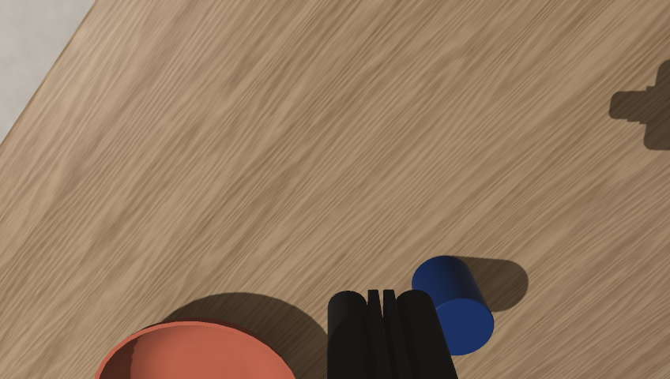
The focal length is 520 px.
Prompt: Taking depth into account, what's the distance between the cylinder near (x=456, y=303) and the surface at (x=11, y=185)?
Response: 291 millimetres or so.

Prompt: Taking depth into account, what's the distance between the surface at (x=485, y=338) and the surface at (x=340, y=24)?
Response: 209 millimetres or so.

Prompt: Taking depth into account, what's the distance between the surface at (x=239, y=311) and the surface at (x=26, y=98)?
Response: 857 millimetres or so.

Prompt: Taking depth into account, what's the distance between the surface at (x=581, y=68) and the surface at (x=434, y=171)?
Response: 107 millimetres or so.

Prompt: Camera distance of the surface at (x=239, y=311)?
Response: 376 millimetres, roughly.

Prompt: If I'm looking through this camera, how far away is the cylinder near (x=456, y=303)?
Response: Estimated at 314 millimetres.

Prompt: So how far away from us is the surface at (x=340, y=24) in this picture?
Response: 302 millimetres.

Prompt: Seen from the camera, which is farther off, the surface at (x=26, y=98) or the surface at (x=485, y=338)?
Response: The surface at (x=26, y=98) is further.

